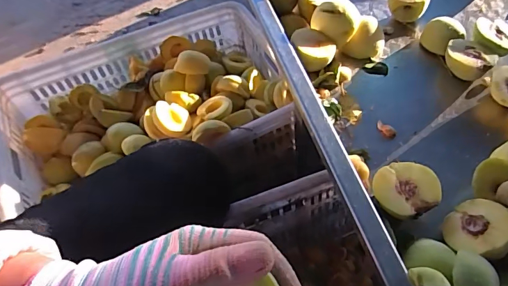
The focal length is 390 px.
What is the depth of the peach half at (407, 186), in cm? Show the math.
Endpoints: (371, 190), (441, 190)
Physical size ≈ 7.3 cm
Size in pixels = 441 - 371 = 70 px
Depth = focal length * physical size / size in pixels = 390 * 7.3 / 70 = 40.7 cm
